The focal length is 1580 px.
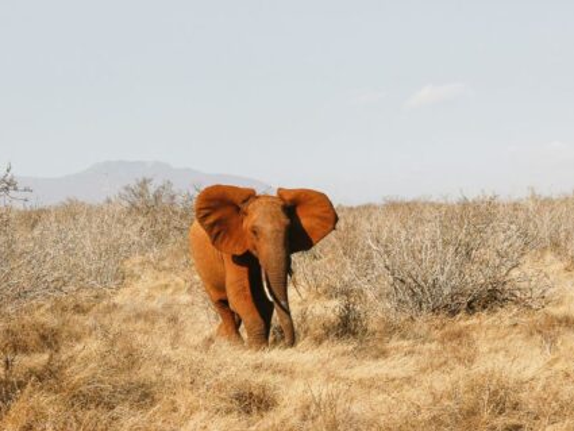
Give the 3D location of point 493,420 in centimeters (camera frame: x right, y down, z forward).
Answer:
(160, 159, 1222)

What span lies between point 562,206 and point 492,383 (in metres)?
29.3

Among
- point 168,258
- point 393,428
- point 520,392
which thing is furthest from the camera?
point 168,258

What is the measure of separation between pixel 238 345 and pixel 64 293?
5.91 meters

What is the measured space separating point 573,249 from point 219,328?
1357 cm

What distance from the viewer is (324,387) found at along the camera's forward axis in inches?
549

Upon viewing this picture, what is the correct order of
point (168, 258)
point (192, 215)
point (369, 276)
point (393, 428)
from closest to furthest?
1. point (393, 428)
2. point (369, 276)
3. point (168, 258)
4. point (192, 215)

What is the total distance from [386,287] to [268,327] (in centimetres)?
457

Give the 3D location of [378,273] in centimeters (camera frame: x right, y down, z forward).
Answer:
(132, 83, 2269)

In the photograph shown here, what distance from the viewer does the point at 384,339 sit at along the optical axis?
18.9 meters

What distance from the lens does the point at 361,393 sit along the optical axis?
45.1 ft

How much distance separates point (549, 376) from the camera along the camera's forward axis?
14623 millimetres

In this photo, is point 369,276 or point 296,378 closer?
point 296,378

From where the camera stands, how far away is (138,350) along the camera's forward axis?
16.2 m

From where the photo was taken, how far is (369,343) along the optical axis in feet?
60.4

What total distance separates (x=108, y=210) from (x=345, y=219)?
10210 millimetres

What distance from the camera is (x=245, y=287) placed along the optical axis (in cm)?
1754

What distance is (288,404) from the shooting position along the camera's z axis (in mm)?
12691

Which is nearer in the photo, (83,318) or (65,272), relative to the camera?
(83,318)

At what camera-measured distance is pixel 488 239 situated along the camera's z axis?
23958 mm

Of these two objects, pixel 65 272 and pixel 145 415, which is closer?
pixel 145 415

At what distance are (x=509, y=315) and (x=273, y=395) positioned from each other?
27.5 ft

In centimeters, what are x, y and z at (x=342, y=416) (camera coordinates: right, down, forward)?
(42, 151, 1185)
